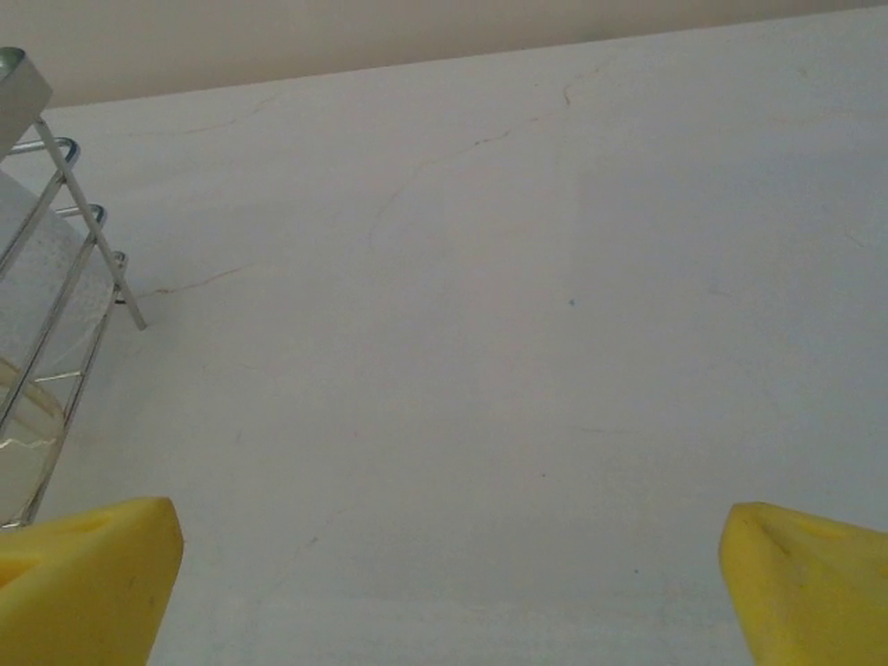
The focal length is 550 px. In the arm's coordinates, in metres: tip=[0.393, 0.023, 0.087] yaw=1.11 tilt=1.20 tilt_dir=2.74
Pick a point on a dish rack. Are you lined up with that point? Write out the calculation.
Dish rack: pixel (25, 93)
Where the gripper would land if lowered straight down: (488, 634)
Offset right in the image ≈ -0.141 m
Offset up in the image ≈ 0.142 m
Image right, in the arm's axes = (cos(yaw), sin(yaw)) = (cos(1.11), sin(1.11)) = (0.445, 0.896)
Image up, in the arm's axes = (-sin(yaw), cos(yaw)) = (-0.896, 0.445)
Move = offset right · image right + offset up · image up = -0.141 · (0.445, 0.896) + 0.142 · (-0.896, 0.445) = (-0.190, -0.063) m
Target = tip + move = (0.393, 0.023) + (-0.190, -0.063) = (0.203, -0.040) m
Distance to move = √((-0.190)² + (-0.063)²) = 0.200 m
Lined up (within 0.02 m)? 0.200 ≥ 0.02, so no
